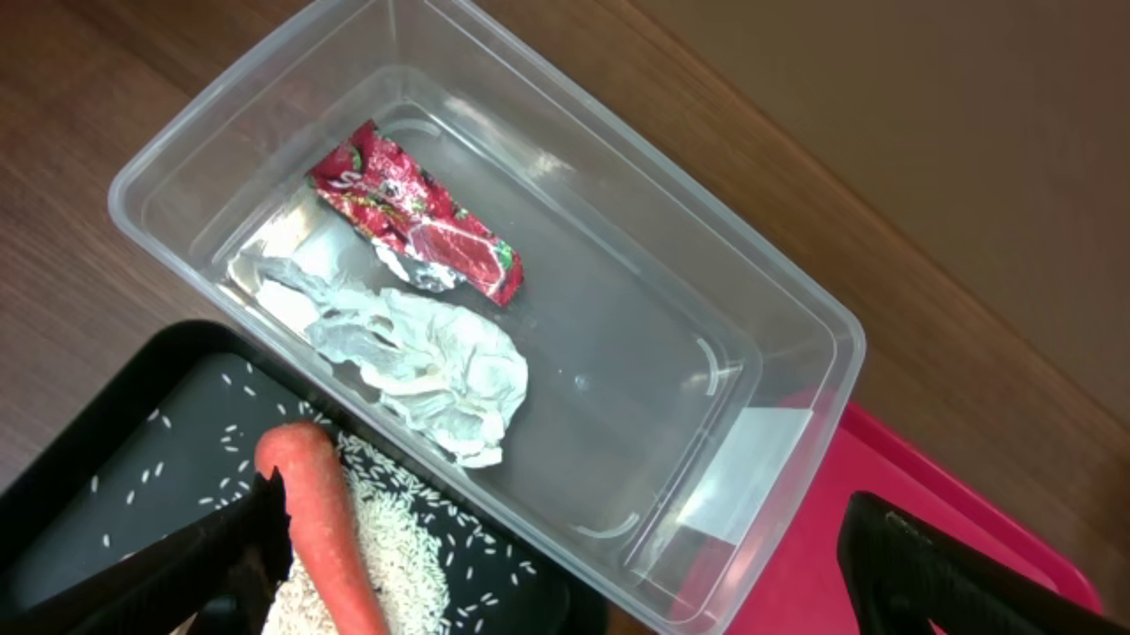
The span of the red wrapper from edge to edge is 0.049 metres.
Tip to tip, the red wrapper measures about 0.137 metres.
Between the red wrapper and the carrot, the object deeper in the scene is the red wrapper.
